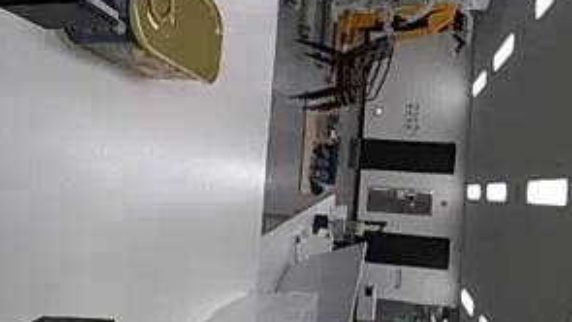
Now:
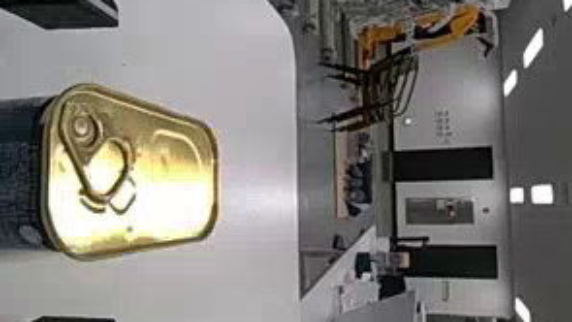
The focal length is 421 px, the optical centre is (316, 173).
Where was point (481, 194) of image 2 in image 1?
[441, 188]
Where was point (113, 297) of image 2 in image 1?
[130, 130]
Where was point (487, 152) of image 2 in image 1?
[451, 148]
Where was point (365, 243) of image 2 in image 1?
[325, 206]
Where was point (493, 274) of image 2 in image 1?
[444, 265]
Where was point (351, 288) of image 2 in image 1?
[307, 240]
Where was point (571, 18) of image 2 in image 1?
[541, 26]
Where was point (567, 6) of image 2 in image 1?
[538, 14]
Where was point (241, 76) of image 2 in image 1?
[233, 0]
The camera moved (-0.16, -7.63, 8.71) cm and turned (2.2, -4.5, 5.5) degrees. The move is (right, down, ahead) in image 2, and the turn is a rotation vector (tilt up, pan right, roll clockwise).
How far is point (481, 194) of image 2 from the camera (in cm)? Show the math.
Same point in image 1: (441, 188)
Lens distortion: small
With the camera's turn undone = (441, 188) rotated by (-2.2, 4.5, -5.5) degrees = (480, 191)
Shift in y = 191 − 194 = -3 px, too small to triangulate
Depth by eye ≈ 886.3 cm
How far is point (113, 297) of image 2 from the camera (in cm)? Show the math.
Same point in image 1: (130, 130)
Lens distortion: small
With the camera's turn undone = (130, 130) rotated by (-2.2, 4.5, -5.5) degrees = (166, 163)
Shift in y = 163 − 297 = -134 px
Pixels from centre = 163 − 173 = -10 px
Depth = (focal length × move down − pixels from centre × move ahead) ÷ shift = (421 × (-7.63) − (-10) × 8.71) ÷ (-134) = (-3212.23 − (-87.1)) ÷ (-134) = -3125.13 ÷ (-134) = 23.3 cm
